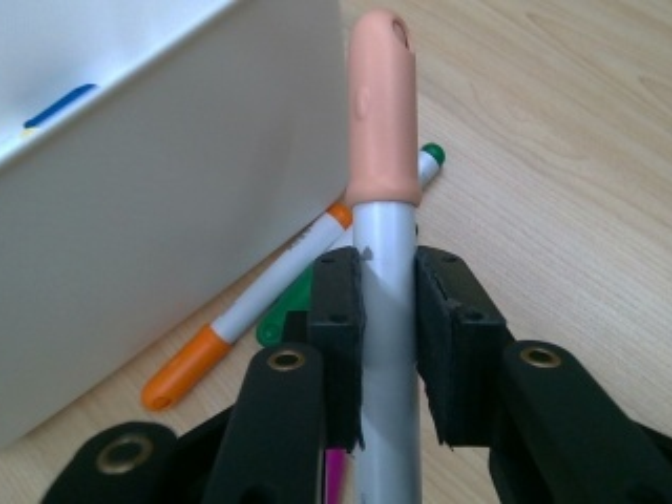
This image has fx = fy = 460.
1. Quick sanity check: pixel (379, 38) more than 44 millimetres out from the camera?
yes
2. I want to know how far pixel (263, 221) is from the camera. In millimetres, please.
197 millimetres
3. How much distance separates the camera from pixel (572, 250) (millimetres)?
224 millimetres
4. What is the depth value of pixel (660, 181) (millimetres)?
230 millimetres
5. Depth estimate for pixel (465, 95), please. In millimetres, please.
260 millimetres
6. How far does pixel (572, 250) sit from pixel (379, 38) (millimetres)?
165 millimetres
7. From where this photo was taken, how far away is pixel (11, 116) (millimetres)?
267 millimetres
